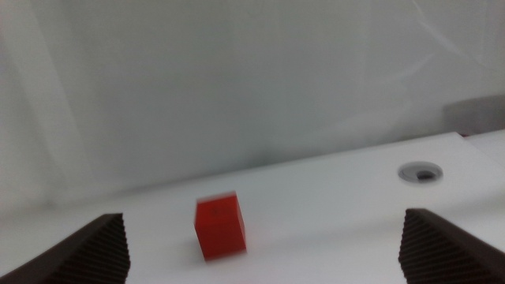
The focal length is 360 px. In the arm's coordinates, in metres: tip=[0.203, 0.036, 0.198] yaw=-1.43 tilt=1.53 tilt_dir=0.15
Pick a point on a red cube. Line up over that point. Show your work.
Red cube: pixel (222, 226)
Going straight down, the gripper lands: below the image
Offset right in the image ≈ -0.064 m
Offset up in the image ≈ 0.233 m
Image right, in the arm's axes = (cos(yaw), sin(yaw)) = (cos(-1.43), sin(-1.43)) = (0.140, -0.990)
Image up, in the arm's axes = (-sin(yaw), cos(yaw)) = (0.990, 0.140)
Move = offset right · image right + offset up · image up = -0.064 · (0.140, -0.990) + 0.233 · (0.990, 0.140) = (0.222, 0.096) m
Target = tip + move = (0.203, 0.036) + (0.222, 0.096) = (0.425, 0.132) m
Distance to move = √(0.222² + 0.096²) = 0.242 m
Lined up before moving (within 0.02 m)? 0.242 ≥ 0.02, so no
